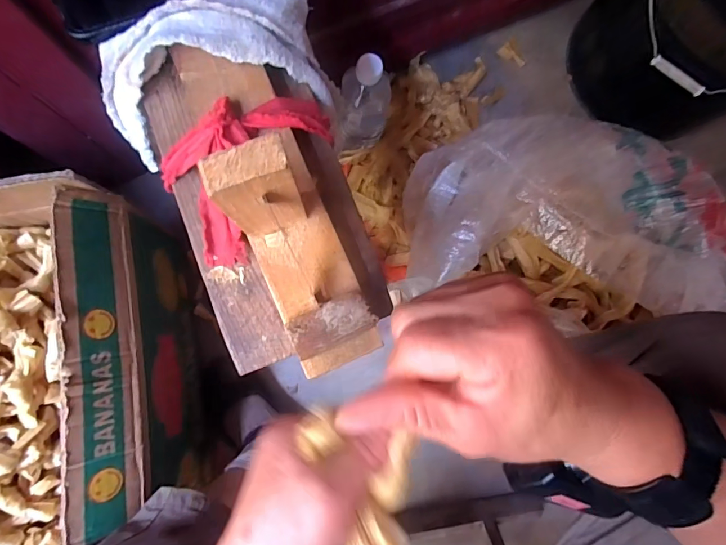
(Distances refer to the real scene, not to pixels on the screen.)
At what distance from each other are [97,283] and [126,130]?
0.517ft

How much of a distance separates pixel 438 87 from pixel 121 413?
63.5 cm

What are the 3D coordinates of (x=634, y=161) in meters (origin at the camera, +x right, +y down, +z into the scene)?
(0.316, -0.129, 0.497)

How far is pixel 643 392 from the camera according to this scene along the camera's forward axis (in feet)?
0.657

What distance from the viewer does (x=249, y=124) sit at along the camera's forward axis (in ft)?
0.989

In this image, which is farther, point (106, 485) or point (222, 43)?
point (106, 485)

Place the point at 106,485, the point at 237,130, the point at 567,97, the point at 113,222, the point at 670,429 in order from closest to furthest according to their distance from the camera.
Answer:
the point at 670,429, the point at 237,130, the point at 106,485, the point at 113,222, the point at 567,97

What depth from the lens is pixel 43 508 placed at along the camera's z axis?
435 mm

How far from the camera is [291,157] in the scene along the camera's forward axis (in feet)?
1.016

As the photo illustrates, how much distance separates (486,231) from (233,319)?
0.937ft

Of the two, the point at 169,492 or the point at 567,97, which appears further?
the point at 567,97

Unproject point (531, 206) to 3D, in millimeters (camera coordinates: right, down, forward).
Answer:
(180, -70, 456)

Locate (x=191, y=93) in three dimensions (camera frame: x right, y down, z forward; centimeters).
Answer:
(-12.6, -13.1, 31.3)

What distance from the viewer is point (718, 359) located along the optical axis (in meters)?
0.272

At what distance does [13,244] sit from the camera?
1.556ft

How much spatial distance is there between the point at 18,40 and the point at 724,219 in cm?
71.6

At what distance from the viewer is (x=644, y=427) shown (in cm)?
19.0

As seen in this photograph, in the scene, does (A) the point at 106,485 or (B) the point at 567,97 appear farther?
(B) the point at 567,97

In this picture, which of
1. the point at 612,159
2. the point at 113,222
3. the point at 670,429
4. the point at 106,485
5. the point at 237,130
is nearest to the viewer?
the point at 670,429

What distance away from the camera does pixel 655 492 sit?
0.645 feet

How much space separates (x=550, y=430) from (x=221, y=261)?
24.1cm

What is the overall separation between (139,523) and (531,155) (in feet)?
1.743

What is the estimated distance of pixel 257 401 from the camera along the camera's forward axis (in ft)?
1.915
